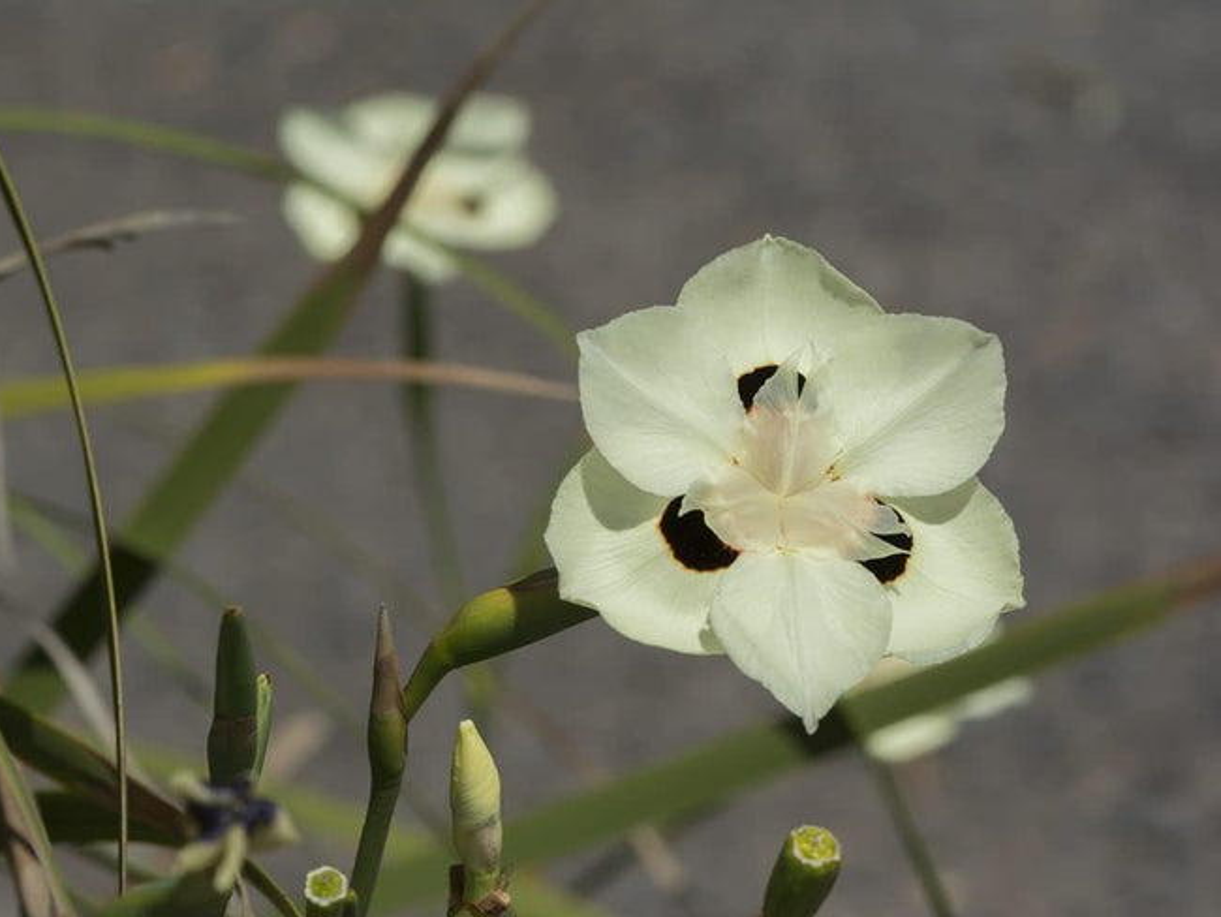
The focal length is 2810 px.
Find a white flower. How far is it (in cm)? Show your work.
Position in the image: (788, 478)
Edge pixels: (581, 399), (1017, 564)
Apparent size = sqrt((1017 - 581)^2 + (564 - 399)^2) = 466 px
Physical size: about 5.9 cm
Depth = focal length * physical size / apparent size = 2810 * 5.9 / 466 = 35.6 cm
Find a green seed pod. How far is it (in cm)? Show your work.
Position in the image: (494, 630)
Edge pixels: (404, 690), (558, 592)
Apparent size = sqrt((558 - 404)^2 + (690 - 592)^2) = 183 px
Physical size: about 2.2 cm
Depth = focal length * physical size / apparent size = 2810 * 2.2 / 183 = 33.8 cm
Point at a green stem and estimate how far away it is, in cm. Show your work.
Position in the image: (429, 442)
Edge pixels: (406, 273), (448, 604)
Apparent size = sqrt((448 - 406)^2 + (604 - 273)^2) = 334 px
Physical size: about 6.9 cm
Depth = focal length * physical size / apparent size = 2810 * 6.9 / 334 = 58.1 cm
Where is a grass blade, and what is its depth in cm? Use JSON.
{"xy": [230, 378], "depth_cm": 48.0}
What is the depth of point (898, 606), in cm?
35.0
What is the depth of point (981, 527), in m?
0.353
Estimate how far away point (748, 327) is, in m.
0.360
